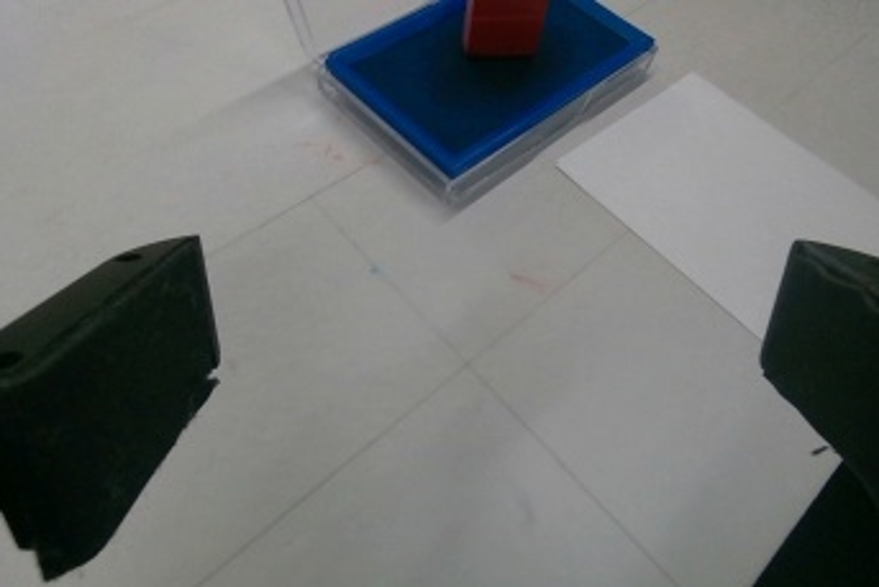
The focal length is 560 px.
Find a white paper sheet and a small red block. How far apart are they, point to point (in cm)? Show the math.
White paper sheet: pixel (741, 193), depth ≈ 24.2 cm
Small red block: pixel (503, 26), depth ≈ 23.8 cm
Offset across the image ≈ 12.6 cm
Depth offset = 24.2 - 23.8 = 0.4 cm
Total distance = sqrt(offset across the image^2 + depth offset^2) = sqrt(12.6^2 + 0.4^2) = 12.6 cm
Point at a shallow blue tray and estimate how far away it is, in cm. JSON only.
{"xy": [439, 116], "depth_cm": 22.7}
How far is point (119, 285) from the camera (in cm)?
7.0
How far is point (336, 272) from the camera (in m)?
0.204
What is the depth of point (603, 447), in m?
0.181
